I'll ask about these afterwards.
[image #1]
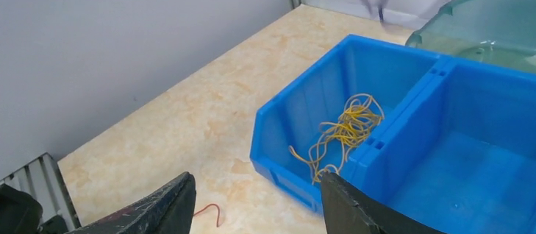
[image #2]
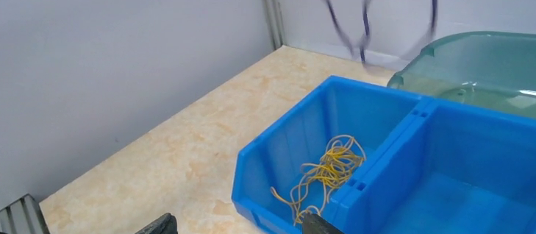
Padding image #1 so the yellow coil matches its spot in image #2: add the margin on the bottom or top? top
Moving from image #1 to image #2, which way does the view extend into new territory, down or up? up
